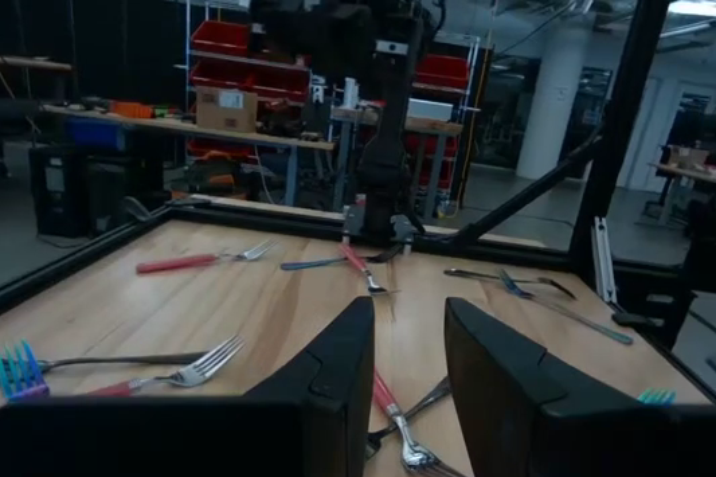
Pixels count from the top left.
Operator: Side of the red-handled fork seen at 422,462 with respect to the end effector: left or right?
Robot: right
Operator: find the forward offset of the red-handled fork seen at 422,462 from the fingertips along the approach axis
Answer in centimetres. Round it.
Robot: 15
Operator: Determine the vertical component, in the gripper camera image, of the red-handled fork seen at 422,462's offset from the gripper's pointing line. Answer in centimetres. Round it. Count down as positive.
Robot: 20
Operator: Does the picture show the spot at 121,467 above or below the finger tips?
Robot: below
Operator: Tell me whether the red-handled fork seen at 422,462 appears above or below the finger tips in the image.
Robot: below
